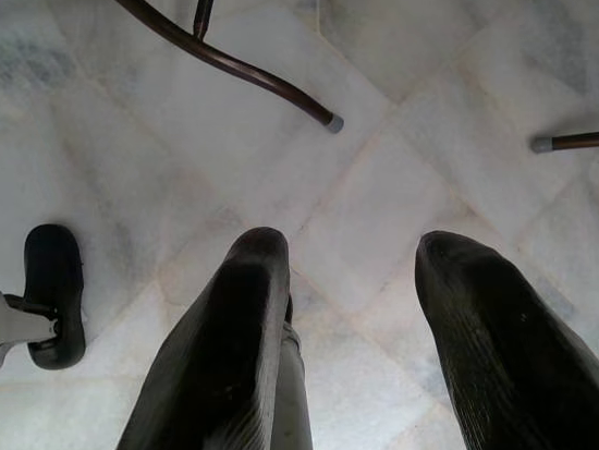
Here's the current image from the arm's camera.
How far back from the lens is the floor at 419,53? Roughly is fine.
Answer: The camera is 0.70 metres from the floor at 419,53.
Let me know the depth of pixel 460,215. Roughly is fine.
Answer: Close to 0.68 metres.
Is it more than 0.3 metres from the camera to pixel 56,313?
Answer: Yep
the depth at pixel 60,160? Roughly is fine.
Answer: Its depth is about 0.65 metres.
